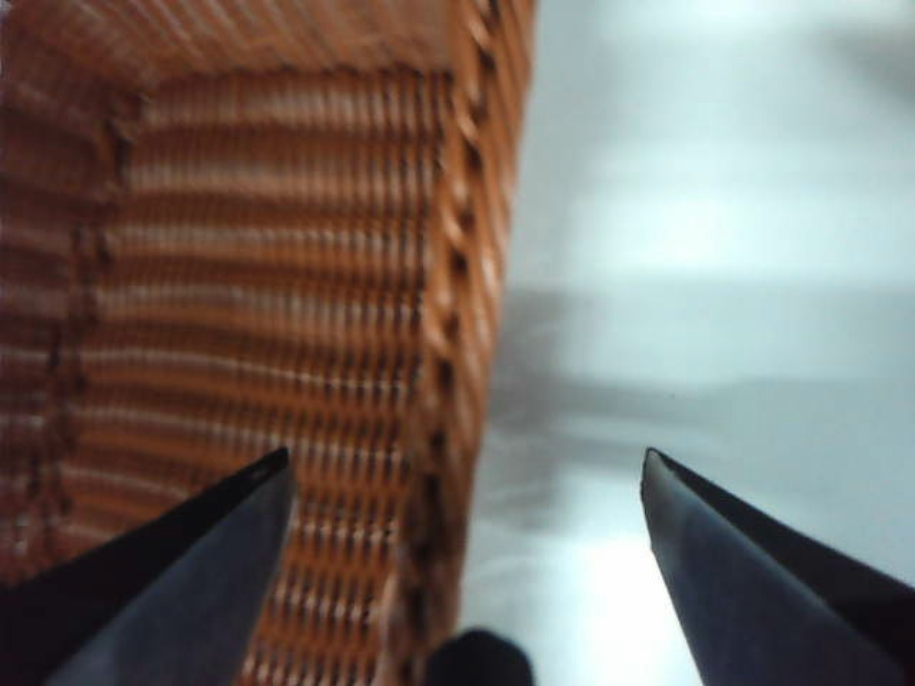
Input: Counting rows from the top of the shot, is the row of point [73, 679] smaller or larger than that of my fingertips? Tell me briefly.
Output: The row number is larger for point [73, 679].
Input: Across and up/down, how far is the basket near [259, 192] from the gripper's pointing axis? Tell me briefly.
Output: Shift 7.0 centimetres to the left and 4.1 centimetres up.
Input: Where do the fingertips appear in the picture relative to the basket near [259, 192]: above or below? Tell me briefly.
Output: In the picture, the fingertips are below the basket near [259, 192].
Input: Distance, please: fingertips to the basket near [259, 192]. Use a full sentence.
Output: The basket near [259, 192] is located 13.9 centimetres from the end effector's fingertips.
